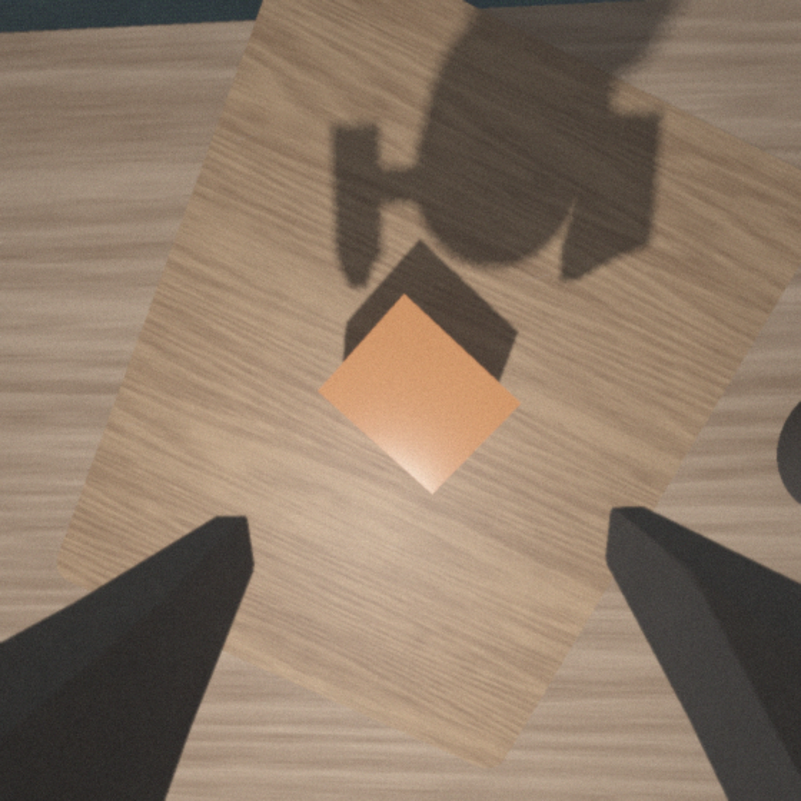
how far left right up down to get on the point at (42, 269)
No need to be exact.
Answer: You point straight at the point at (42, 269) after moving 227 mm to the left and 66 mm up.
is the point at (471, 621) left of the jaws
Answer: Nope
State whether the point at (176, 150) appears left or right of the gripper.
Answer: Relative to the gripper, the point at (176, 150) is on the left.
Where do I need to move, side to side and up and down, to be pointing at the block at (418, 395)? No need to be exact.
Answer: Pointing the fingers straight at the block at (418, 395) calls for a shift of 1 mm to the left and 10 mm up.
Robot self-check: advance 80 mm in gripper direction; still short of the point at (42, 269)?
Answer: Yep
